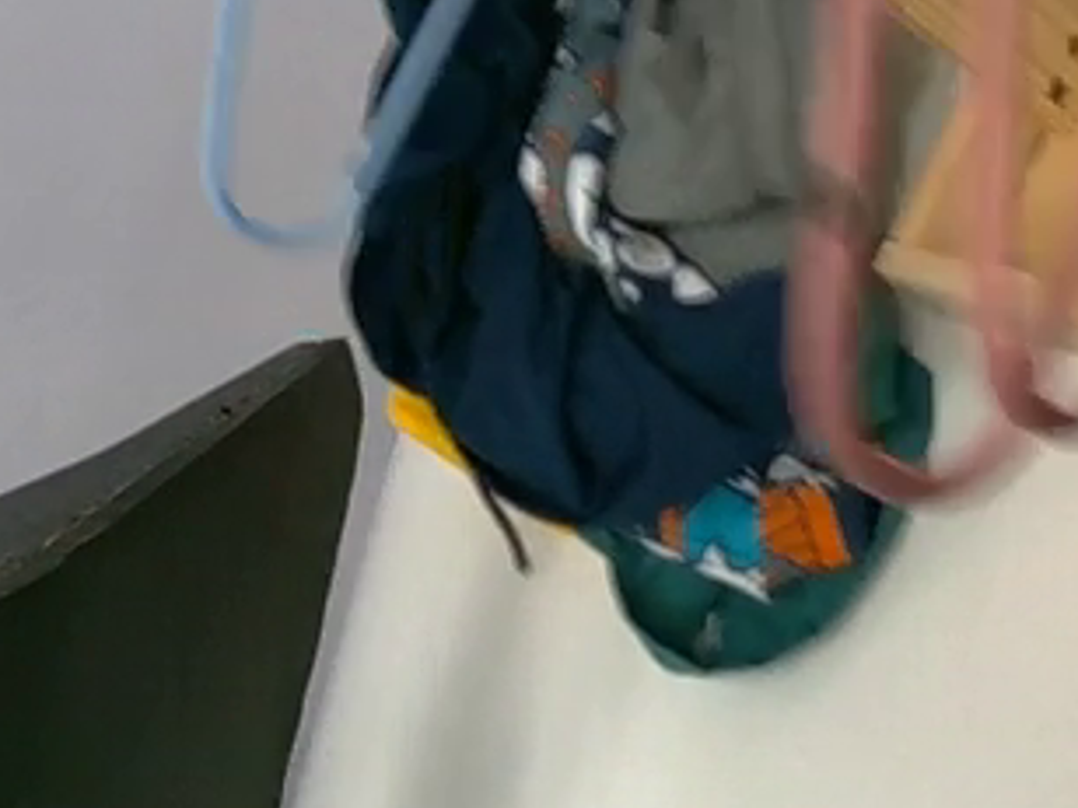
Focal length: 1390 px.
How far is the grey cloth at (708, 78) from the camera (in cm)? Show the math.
Actual size ~ 9.1 cm
Endpoints: (617, 68), (805, 89)
Size in the image = sqrt((805 - 617)**2 + (89 - 68)**2) = 189 px
Distance = focal length * actual size / size in the image = 1390 * 9.1 / 189 = 66.9 cm
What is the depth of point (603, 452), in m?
0.63
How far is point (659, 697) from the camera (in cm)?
71.1
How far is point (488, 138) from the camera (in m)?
0.68
